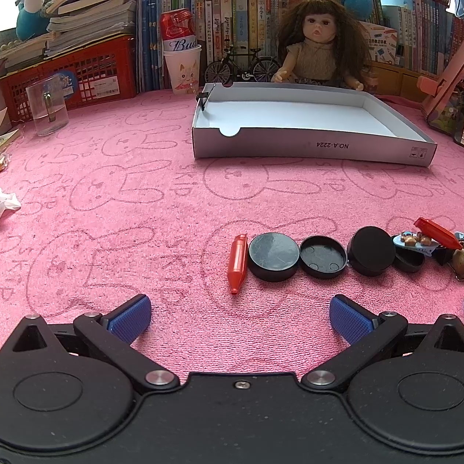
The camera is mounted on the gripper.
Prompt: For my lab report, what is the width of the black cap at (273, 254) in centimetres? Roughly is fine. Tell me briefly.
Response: That'd be about 3 centimetres.

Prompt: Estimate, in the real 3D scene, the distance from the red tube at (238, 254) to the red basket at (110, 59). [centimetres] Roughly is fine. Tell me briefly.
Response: The distance is about 55 centimetres.

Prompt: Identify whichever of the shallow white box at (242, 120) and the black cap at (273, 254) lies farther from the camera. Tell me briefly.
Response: The shallow white box sits farther back.

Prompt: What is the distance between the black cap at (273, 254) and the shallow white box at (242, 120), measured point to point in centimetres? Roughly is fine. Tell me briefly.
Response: It's about 26 centimetres.

